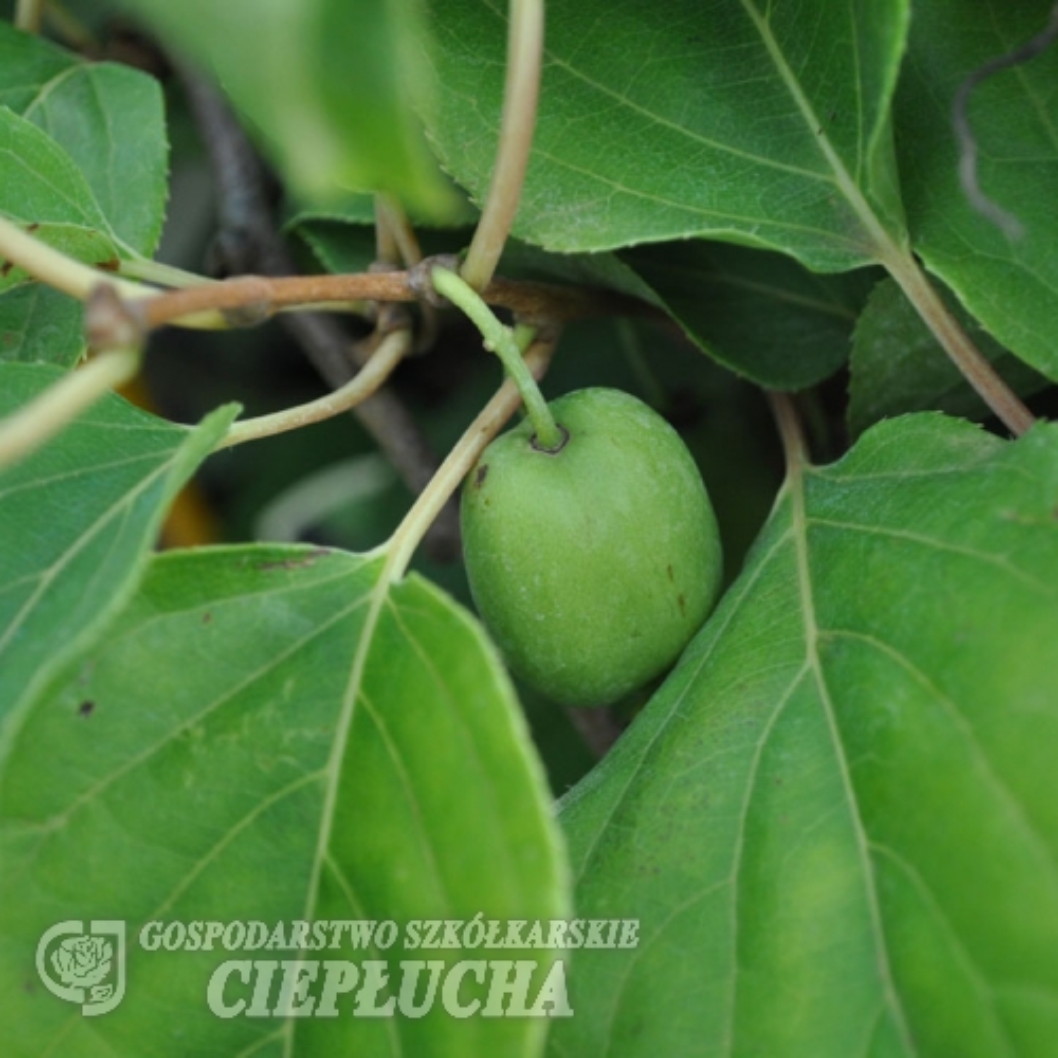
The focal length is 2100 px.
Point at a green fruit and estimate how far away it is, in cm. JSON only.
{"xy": [591, 549], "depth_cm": 17.3}
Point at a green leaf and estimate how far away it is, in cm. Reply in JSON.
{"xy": [756, 307], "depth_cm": 20.8}
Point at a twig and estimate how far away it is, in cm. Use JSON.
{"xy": [379, 288], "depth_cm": 17.5}
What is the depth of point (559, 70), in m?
0.181
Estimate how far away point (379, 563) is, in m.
0.177
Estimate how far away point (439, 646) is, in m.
0.163
